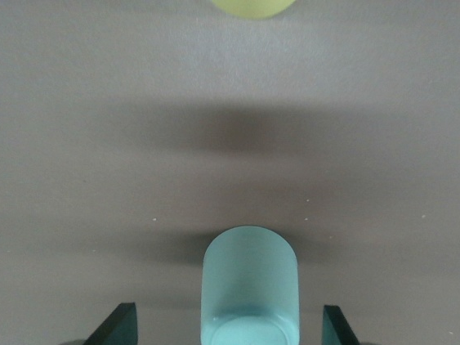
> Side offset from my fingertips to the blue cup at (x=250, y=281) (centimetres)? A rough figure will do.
1 cm to the right.
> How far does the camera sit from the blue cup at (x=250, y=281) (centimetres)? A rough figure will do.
About 19 cm.
